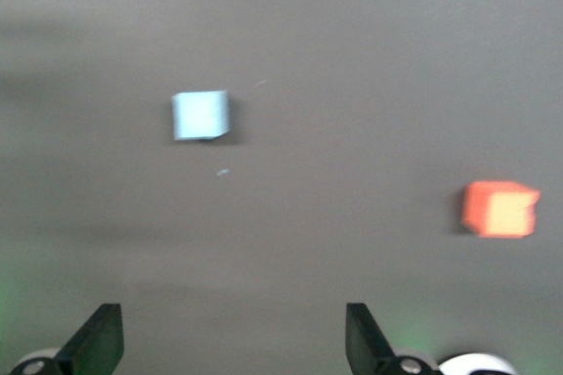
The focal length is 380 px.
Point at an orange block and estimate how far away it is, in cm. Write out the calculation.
Location: (498, 208)
Edge pixels: (498, 237), (501, 181)
Size in pixels = √((501 − 498)² + (237 − 181)²) = 56 px
Physical size ≈ 8.4 cm
Depth = focal length × physical size ÷ size in pixels = 380 × 8.4 ÷ 56 = 57.0 cm
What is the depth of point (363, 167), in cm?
59.0
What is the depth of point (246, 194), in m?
0.617
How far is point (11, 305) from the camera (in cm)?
70.9
